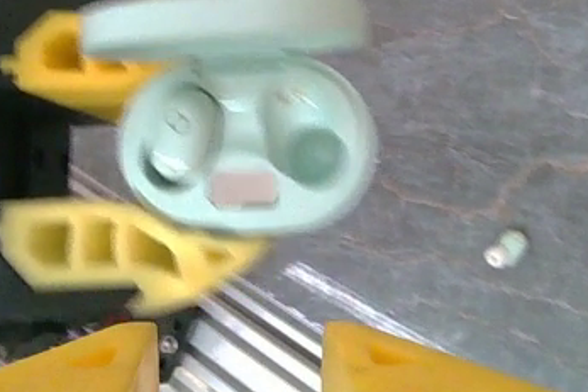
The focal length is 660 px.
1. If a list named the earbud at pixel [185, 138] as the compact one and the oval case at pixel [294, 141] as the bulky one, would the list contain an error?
no
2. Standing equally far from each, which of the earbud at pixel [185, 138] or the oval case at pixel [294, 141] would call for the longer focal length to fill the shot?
the earbud
